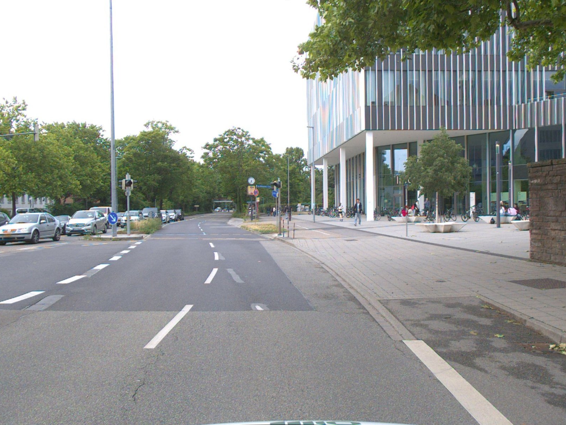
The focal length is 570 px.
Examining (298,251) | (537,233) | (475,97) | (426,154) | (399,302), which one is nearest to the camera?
(399,302)

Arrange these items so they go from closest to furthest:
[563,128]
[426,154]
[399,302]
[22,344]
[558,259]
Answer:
[22,344] < [399,302] < [558,259] < [426,154] < [563,128]

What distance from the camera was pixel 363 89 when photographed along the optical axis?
53364 millimetres

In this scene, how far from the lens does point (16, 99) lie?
198 feet

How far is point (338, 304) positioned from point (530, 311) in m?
2.87

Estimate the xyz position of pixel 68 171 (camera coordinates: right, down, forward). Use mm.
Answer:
(-22767, -4103, 60700)

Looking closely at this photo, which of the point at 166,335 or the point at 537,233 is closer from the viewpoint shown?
the point at 166,335

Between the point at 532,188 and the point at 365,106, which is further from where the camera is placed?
the point at 365,106

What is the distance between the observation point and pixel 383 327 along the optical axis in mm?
7589

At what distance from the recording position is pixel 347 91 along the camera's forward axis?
197 feet

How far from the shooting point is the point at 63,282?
1207 cm

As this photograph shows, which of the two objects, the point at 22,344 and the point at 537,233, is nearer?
the point at 22,344

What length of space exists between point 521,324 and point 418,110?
4833cm

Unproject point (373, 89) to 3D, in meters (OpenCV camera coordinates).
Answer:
(8.60, -11.12, 53.91)

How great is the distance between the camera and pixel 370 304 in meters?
9.31

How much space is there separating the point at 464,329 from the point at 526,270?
5780 mm

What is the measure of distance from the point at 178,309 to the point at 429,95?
162 feet

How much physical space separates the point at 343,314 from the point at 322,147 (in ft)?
233

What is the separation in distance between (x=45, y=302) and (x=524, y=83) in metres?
54.0

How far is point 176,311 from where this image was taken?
28.1 ft

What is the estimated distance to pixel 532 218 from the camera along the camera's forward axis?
1411 cm

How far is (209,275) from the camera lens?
1331cm

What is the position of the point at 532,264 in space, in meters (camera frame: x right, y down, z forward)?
(5.70, 1.13, 13.04)
